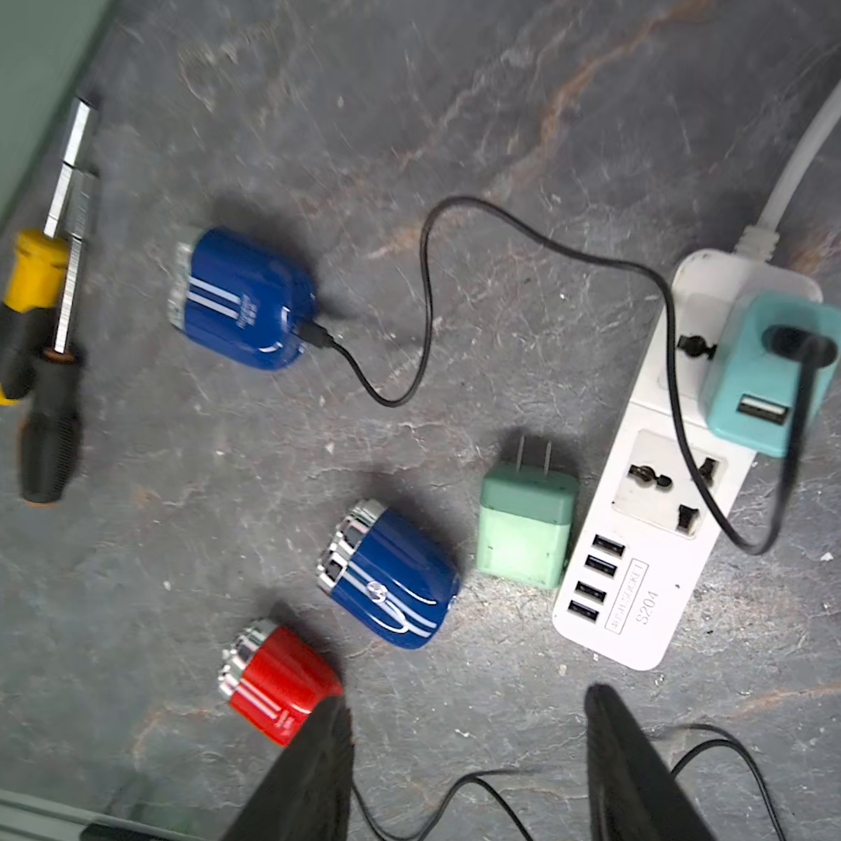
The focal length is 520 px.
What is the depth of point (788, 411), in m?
0.146
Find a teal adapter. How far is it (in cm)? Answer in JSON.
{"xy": [779, 372], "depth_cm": 14.6}
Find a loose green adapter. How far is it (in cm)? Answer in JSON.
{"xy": [524, 517], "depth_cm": 23.2}
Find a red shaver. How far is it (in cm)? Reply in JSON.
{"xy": [278, 682], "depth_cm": 29.8}
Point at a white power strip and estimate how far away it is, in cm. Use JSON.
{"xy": [659, 510], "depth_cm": 21.0}
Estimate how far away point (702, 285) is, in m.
0.188
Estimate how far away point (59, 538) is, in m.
0.381
